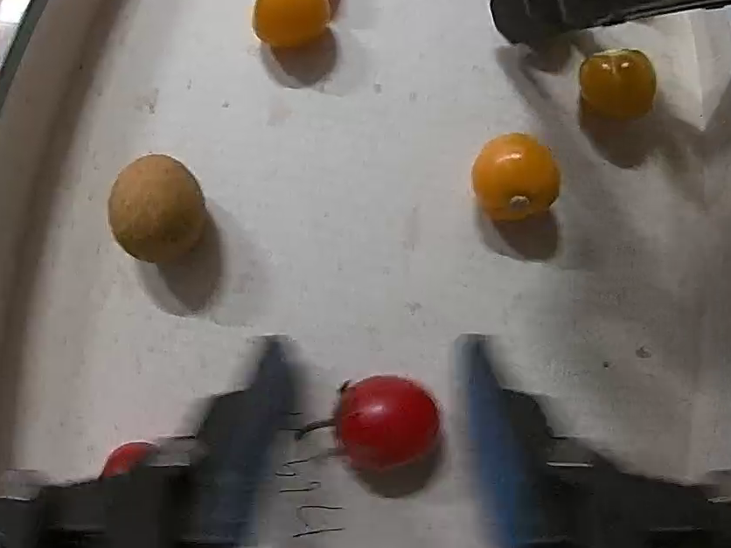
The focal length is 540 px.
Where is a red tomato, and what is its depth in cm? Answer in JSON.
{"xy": [388, 420], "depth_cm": 10.8}
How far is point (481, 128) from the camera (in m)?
0.147
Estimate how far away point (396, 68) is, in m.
0.151
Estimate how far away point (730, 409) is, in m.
0.117
